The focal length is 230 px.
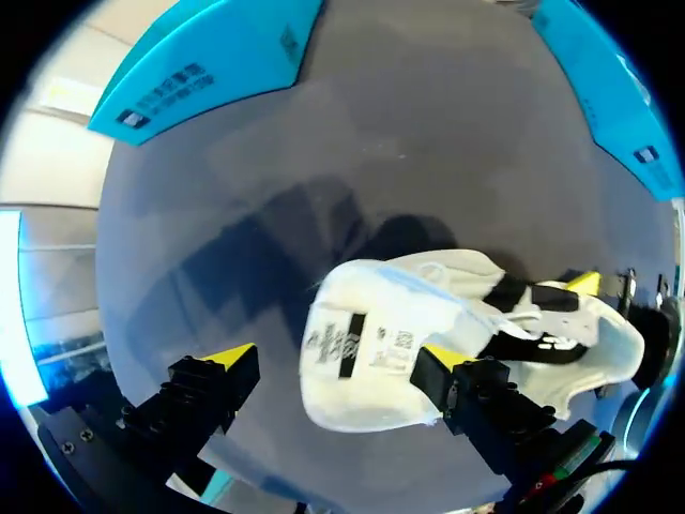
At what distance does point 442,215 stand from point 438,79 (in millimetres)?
155

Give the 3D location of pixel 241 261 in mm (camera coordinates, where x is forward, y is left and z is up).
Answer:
(215, 100, 1)

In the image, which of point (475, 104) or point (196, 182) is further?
point (196, 182)

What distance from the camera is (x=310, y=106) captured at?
19.2 centimetres

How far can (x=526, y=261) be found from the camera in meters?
0.159

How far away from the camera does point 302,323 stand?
0.671 ft

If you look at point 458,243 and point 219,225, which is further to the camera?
point 219,225

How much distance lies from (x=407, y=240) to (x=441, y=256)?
1.26 inches

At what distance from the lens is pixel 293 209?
7.90 inches

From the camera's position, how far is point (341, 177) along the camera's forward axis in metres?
0.190

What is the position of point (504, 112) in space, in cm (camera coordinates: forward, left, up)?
(15.1, -17.3, 15.7)

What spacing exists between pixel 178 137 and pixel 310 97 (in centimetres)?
21.6

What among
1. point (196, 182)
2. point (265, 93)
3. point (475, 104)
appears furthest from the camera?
point (196, 182)

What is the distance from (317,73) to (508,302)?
284 millimetres

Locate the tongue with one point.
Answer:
(364, 343)

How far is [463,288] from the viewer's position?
5.06 inches

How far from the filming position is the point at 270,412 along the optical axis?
22.0 cm

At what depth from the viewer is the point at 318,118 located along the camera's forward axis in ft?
0.628
